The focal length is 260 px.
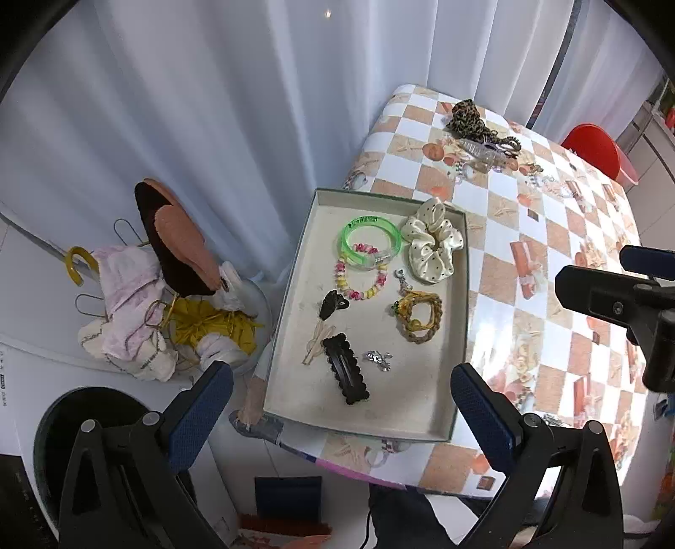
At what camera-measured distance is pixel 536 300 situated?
30.7 cm

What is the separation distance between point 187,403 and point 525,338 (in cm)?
38.1

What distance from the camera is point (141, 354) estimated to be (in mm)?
361

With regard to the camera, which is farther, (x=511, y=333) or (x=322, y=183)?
(x=322, y=183)

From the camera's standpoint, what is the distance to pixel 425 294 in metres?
0.309

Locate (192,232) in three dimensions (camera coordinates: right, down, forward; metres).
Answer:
(-0.281, -0.106, 0.429)

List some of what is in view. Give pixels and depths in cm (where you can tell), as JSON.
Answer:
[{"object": "leopard scrunchie", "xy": [466, 116], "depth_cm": 39.3}, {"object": "red chair", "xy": [599, 150]}, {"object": "shallow grey tray", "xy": [439, 429], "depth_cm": 26.0}, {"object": "white washing machine", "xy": [38, 393]}, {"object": "green bangle", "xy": [370, 243]}, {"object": "checked tablecloth table", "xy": [549, 262], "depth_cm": 32.6}]

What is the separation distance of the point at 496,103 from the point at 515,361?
616 mm

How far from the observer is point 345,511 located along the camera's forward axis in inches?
25.66

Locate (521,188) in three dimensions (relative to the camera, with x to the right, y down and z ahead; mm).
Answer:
(341, -188, 377)

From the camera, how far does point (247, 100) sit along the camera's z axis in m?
0.372

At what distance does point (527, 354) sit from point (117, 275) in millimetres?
719

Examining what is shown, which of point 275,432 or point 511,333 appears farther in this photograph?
point 511,333

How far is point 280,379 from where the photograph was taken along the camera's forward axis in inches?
11.38

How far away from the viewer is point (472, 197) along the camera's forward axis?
370mm

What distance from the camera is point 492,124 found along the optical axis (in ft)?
1.473

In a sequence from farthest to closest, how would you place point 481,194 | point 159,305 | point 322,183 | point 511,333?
point 322,183, point 159,305, point 481,194, point 511,333

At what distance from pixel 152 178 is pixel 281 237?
1.508 feet
